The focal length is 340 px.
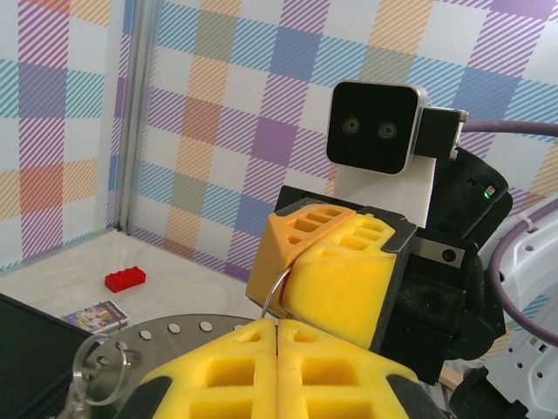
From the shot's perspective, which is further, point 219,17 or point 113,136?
point 113,136

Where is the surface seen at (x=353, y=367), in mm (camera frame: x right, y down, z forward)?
(16, 31, 67)

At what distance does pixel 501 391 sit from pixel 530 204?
38.6 centimetres

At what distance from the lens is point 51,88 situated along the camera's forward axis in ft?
1.97

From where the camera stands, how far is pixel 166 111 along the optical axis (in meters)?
0.79

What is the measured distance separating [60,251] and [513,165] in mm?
873

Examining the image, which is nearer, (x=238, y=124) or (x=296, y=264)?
(x=296, y=264)

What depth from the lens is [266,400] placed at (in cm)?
5.7

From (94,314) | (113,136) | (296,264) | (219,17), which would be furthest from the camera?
(113,136)

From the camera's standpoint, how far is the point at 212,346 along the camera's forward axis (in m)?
0.07

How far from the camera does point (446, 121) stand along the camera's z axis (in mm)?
155

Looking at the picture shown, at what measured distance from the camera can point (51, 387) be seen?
0.34m

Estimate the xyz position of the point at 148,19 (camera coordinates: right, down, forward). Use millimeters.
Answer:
(-267, -406, 722)

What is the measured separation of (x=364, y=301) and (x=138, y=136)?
2.640 ft

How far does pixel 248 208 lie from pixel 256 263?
2.171 ft

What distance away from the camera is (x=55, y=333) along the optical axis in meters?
0.41

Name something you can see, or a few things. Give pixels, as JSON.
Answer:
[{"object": "keyring", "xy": [271, 293]}]

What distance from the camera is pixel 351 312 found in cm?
10.7
